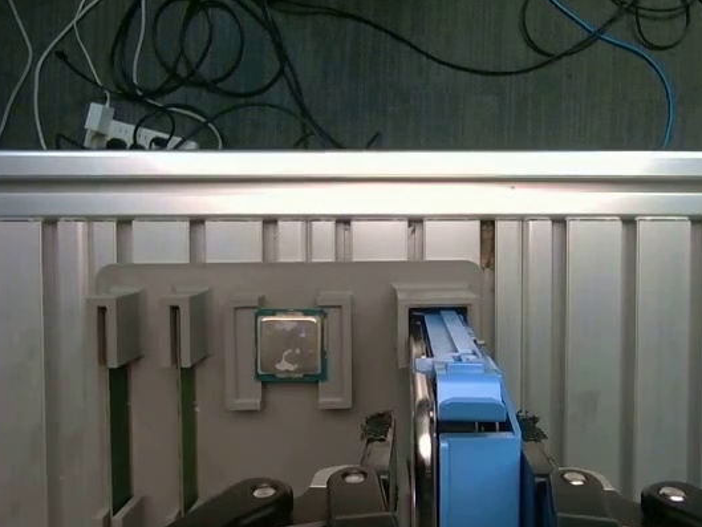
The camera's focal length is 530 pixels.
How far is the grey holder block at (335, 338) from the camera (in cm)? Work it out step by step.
Actual size ≈ 6.0 cm
Endpoints: (335, 292), (335, 408)
Apparent size = 408 - 292 = 116 px
Distance = focal length × actual size / apparent size = 530 × 6.0 / 116 = 27.4 cm
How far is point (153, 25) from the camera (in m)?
1.10
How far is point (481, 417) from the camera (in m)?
0.13
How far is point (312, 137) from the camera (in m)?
1.11
